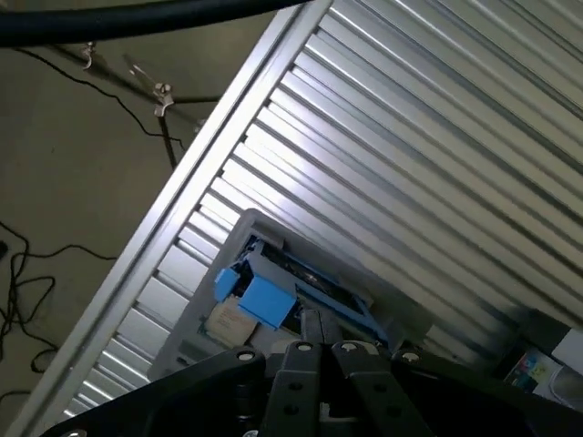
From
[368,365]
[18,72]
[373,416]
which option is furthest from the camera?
[18,72]

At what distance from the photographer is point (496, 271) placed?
1.160 feet

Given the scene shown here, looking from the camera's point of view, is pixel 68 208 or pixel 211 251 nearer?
pixel 211 251

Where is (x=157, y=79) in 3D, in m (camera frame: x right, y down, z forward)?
(-0.459, -0.489, 1.219)

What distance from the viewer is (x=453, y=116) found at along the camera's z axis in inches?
13.31

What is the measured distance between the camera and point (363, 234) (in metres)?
0.35

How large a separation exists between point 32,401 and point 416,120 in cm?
48.5

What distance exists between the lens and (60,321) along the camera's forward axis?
4.165 feet

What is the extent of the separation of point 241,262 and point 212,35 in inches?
47.36

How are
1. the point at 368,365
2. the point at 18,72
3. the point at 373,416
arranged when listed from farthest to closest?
the point at 18,72 → the point at 368,365 → the point at 373,416

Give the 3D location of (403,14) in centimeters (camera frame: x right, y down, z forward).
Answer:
(10.4, -19.4, 33.0)

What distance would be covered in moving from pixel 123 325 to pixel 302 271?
8.00 inches

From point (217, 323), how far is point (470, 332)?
0.25 m

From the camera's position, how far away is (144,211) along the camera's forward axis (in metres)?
1.23

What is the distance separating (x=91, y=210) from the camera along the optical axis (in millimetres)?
1238

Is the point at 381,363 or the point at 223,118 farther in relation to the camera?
the point at 223,118

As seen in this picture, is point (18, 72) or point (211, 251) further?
point (18, 72)

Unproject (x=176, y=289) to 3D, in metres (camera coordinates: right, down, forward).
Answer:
(-0.116, 0.068, 0.361)

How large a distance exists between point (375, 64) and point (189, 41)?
1.07 meters

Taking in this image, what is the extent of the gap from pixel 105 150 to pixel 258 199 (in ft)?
3.58

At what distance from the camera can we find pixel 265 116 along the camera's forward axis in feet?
1.12

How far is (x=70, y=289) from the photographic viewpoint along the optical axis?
4.129ft

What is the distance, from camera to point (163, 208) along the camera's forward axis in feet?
1.15
